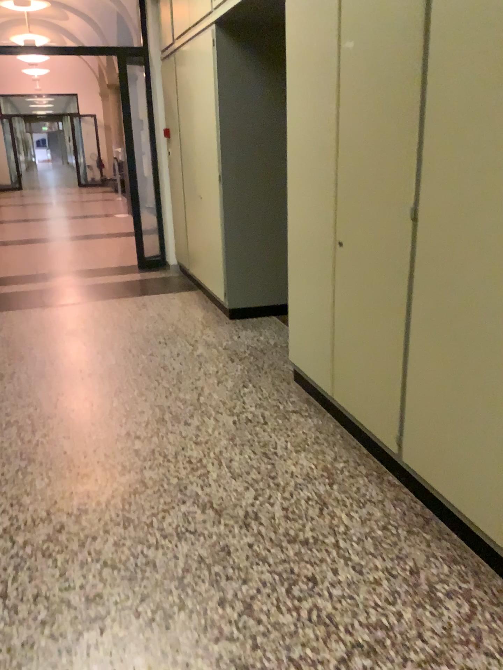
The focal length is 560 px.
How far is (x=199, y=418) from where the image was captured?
3.04 metres

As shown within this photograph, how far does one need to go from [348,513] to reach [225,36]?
336 centimetres

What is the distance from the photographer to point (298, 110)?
109 inches

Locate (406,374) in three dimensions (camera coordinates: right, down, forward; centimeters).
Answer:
(61, 18, 219)

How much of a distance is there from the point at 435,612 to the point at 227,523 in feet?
2.67

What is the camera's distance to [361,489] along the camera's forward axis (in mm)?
2379

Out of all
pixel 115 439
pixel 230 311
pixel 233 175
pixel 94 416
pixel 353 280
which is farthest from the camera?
pixel 230 311

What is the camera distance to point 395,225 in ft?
6.97

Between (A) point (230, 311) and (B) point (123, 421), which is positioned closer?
(B) point (123, 421)

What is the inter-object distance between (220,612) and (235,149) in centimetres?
333

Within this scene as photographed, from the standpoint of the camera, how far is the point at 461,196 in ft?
5.76

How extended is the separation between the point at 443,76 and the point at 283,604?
5.76 feet

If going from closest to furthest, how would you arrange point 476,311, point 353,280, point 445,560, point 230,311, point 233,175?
point 476,311
point 445,560
point 353,280
point 233,175
point 230,311

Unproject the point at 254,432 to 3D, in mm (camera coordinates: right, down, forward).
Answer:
(19, 535, 2887)

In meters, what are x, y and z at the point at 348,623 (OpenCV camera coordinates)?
(0.30, 0.91, 1.73)

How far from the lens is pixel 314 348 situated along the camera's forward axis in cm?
304

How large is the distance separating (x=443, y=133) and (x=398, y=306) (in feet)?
2.18

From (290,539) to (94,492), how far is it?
0.89 m

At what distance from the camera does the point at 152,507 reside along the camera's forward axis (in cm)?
232

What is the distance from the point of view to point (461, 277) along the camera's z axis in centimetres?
181

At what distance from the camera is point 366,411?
8.36 feet

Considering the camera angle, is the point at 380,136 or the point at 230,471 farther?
the point at 230,471

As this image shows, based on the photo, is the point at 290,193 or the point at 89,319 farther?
the point at 89,319
